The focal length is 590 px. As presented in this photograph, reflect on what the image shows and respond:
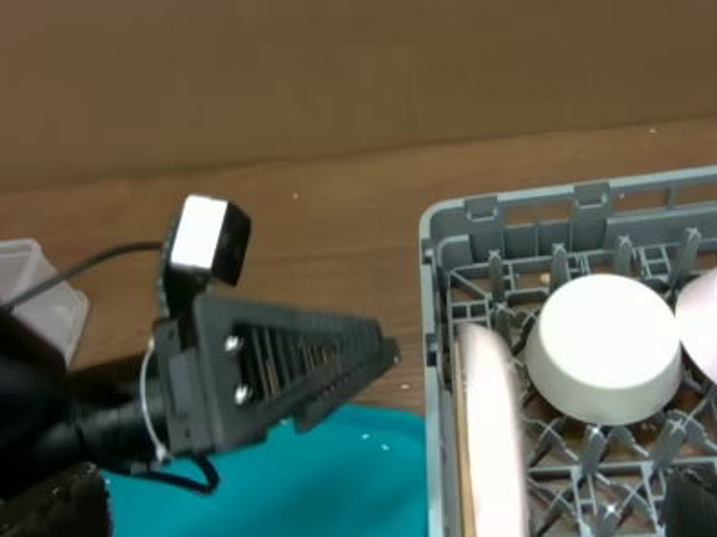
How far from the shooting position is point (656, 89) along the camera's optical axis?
0.630 metres

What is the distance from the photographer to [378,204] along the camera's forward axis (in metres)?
0.690

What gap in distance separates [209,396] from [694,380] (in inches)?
15.90

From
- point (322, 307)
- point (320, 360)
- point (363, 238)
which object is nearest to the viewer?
point (320, 360)

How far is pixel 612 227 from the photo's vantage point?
52.4 cm

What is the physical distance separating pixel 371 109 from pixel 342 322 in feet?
1.624

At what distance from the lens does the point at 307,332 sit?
25.1cm

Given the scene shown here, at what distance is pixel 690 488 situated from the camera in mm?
84

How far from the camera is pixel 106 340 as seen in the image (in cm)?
66.5

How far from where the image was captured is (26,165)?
85.3 centimetres

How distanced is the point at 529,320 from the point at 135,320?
0.432 meters

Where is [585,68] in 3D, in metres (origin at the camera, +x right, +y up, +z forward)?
(0.243, 0.214, 0.620)

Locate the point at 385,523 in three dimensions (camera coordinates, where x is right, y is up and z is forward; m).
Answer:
(0.022, -0.205, 0.467)

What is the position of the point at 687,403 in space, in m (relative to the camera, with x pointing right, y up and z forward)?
(0.266, -0.109, 0.459)

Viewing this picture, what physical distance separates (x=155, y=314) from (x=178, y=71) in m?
0.280

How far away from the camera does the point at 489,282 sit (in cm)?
57.5

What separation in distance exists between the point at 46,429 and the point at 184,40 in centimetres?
49.8

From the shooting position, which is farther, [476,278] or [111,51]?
[111,51]

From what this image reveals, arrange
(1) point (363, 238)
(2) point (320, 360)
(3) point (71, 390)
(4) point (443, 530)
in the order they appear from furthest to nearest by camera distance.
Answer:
(1) point (363, 238) → (4) point (443, 530) → (3) point (71, 390) → (2) point (320, 360)

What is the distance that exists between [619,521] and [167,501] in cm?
37.8

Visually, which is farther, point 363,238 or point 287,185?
point 287,185

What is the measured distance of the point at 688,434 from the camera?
432 mm

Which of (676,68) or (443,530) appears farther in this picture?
(676,68)
